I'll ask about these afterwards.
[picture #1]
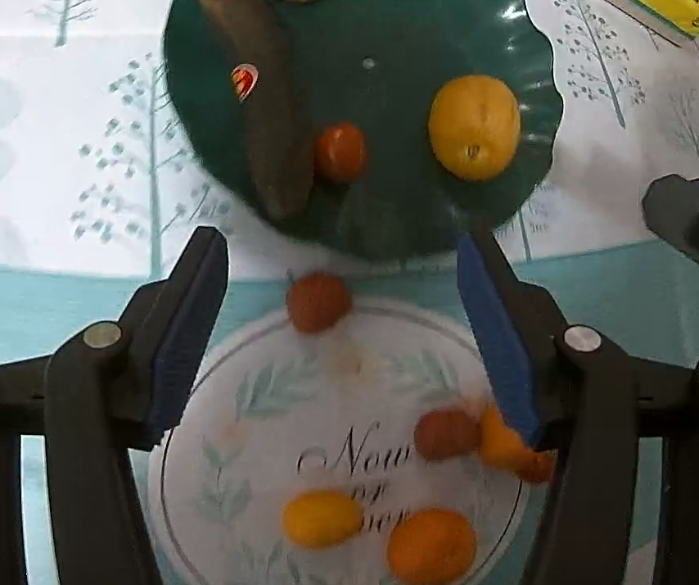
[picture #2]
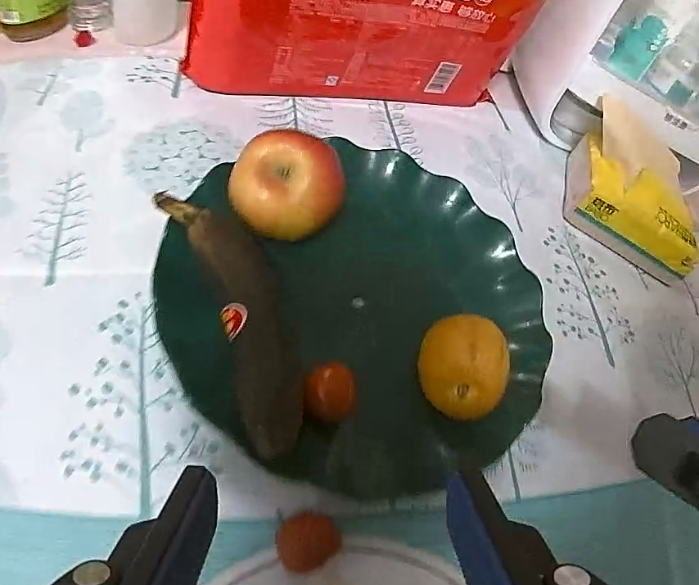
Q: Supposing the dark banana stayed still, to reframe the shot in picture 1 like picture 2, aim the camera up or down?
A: up
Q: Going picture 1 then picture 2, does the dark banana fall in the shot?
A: yes
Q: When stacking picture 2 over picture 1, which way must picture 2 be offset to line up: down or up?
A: up
